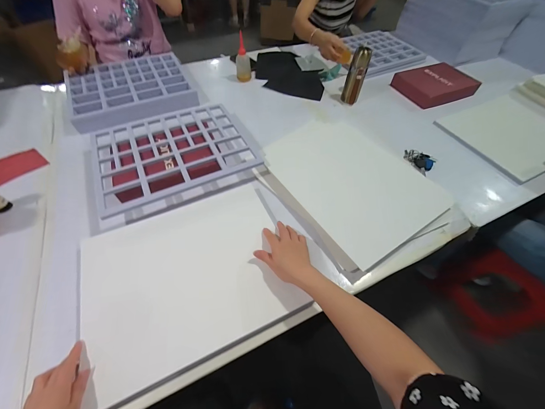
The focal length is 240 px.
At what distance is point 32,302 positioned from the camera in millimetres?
486

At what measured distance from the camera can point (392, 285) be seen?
4.348 feet

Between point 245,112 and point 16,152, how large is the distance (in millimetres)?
786

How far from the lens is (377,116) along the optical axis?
3.101 feet

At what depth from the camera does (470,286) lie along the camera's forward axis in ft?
3.661

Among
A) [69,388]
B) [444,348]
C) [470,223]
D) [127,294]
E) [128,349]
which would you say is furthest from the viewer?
[444,348]

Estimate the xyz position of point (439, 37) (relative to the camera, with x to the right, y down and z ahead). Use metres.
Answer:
(0.887, -0.886, 1.252)

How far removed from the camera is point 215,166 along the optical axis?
673mm

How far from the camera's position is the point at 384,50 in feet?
4.157

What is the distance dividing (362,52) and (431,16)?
2.539 feet

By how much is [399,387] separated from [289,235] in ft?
1.026

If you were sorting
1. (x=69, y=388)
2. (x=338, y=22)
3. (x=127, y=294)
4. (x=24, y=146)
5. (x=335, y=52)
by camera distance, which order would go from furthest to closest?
1. (x=338, y=22)
2. (x=335, y=52)
3. (x=24, y=146)
4. (x=127, y=294)
5. (x=69, y=388)

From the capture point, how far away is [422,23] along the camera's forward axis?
1292 mm

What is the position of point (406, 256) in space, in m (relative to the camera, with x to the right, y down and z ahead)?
(0.332, 0.128, 0.581)

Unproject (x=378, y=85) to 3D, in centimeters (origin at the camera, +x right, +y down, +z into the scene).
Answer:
(48.6, -54.4, 107.5)

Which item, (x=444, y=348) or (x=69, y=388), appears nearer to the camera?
(x=69, y=388)

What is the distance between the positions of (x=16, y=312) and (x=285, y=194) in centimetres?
61.3

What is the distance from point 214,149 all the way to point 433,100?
898 millimetres

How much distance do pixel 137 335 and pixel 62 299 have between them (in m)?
0.253

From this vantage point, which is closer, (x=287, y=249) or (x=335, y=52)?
(x=287, y=249)

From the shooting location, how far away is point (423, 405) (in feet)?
0.859

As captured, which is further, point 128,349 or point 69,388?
point 128,349

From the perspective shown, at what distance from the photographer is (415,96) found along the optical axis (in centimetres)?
101.4
